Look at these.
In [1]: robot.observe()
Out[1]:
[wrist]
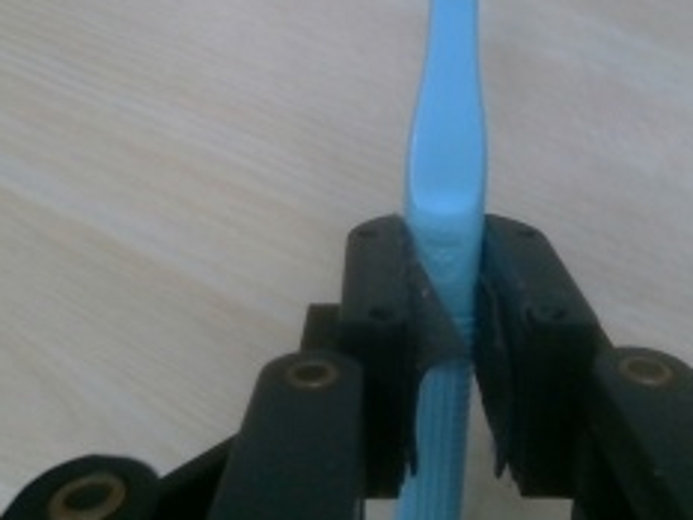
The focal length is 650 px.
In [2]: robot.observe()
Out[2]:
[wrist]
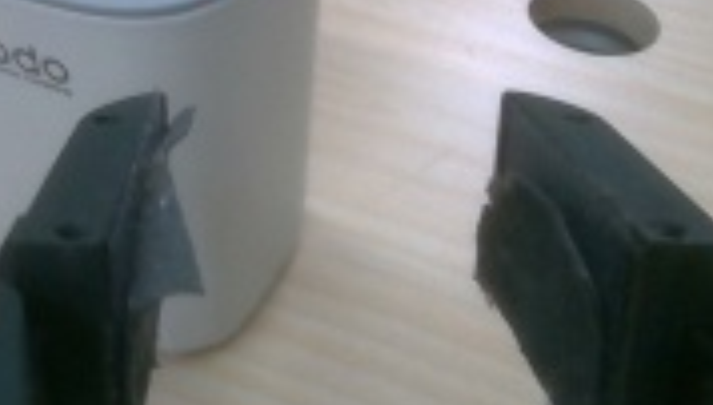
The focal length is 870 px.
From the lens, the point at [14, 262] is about 7.0cm away.
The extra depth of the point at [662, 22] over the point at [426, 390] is 11.7cm.
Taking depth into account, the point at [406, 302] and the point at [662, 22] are 17.4cm apart.
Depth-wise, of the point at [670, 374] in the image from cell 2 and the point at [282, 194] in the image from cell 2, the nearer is the point at [670, 374] in the image from cell 2.
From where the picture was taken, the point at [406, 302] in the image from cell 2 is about 24.6cm away.
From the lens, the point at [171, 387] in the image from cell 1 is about 16.4cm away.
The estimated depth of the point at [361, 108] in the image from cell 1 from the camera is 15.6cm.
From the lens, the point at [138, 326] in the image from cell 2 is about 8.2cm away.
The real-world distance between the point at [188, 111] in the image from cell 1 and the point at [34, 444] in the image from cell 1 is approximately 9.4cm.
